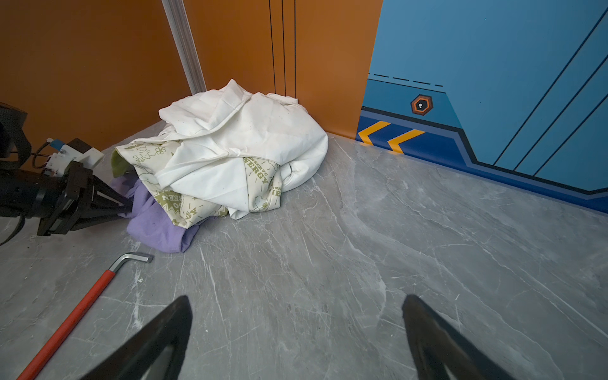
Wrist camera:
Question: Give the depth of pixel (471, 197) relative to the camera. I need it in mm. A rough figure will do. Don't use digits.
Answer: Four hundred forty-one millimetres.

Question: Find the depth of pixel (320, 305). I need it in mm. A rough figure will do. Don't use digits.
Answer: Three hundred two millimetres.

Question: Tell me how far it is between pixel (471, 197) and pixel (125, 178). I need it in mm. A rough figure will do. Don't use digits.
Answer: Seven hundred nineteen millimetres.

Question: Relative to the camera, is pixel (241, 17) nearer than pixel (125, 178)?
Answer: No.

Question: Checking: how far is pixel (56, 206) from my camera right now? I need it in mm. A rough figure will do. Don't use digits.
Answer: Two hundred ninety-seven millimetres.

